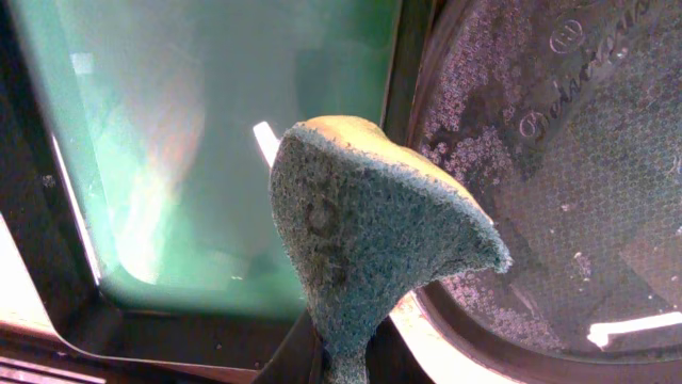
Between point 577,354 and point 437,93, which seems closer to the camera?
point 437,93

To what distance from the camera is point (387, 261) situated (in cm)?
6.9

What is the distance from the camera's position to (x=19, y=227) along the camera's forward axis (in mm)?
174

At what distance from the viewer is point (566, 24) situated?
0.155 metres

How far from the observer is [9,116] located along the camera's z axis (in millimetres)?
162

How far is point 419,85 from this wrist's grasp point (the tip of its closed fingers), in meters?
0.116

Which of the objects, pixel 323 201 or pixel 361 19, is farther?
pixel 361 19

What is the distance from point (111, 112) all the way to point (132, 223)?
0.069m

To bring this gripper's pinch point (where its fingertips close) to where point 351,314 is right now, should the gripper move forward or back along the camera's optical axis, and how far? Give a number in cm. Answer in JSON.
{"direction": "back", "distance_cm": 2.4}

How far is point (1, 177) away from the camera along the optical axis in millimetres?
162

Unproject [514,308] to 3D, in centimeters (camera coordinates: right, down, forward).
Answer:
(11.9, 8.1, 23.9)

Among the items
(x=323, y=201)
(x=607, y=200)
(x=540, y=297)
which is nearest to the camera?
(x=323, y=201)

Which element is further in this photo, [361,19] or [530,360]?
[530,360]

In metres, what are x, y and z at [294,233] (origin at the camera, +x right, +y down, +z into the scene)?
(-0.011, 0.009, 0.077)

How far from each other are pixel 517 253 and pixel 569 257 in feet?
0.112

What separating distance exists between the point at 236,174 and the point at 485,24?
0.479ft

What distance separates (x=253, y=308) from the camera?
0.785 feet

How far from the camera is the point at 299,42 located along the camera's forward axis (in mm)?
161

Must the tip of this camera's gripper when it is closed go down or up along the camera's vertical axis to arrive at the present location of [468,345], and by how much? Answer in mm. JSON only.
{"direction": "down", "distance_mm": 73}

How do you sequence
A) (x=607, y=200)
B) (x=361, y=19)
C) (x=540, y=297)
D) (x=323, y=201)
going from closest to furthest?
1. (x=323, y=201)
2. (x=361, y=19)
3. (x=607, y=200)
4. (x=540, y=297)

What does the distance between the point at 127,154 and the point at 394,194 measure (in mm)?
180

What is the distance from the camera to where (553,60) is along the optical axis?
0.534 ft

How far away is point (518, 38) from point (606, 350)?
9.62 inches

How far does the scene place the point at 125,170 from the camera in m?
0.194

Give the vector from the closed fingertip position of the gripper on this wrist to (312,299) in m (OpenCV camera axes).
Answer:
(-0.006, -0.010, -0.019)

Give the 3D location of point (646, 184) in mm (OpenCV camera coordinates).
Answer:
(169, -5, 191)

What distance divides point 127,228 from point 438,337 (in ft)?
0.745
